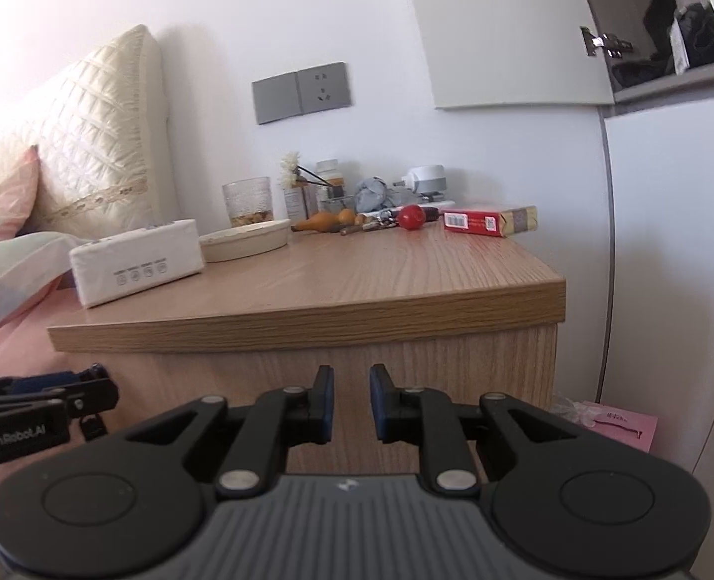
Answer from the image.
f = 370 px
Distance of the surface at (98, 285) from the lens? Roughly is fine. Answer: 28 cm
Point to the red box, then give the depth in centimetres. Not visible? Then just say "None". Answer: (490, 220), 30 cm
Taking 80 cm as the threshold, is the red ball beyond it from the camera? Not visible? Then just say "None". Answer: no
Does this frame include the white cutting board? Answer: no
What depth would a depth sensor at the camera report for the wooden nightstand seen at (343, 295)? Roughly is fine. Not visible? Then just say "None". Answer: 21 cm
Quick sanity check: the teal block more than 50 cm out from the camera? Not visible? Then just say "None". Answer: None
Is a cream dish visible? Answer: yes
